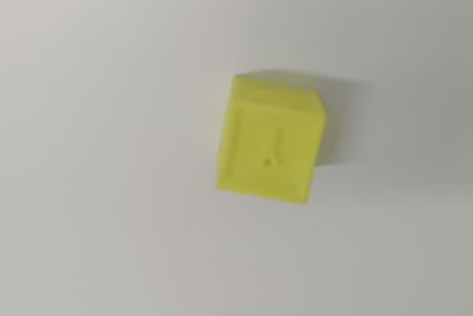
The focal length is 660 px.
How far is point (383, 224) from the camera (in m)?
0.438
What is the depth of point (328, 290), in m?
0.449
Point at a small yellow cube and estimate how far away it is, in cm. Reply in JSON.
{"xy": [274, 127], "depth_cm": 36.9}
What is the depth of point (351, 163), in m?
0.427
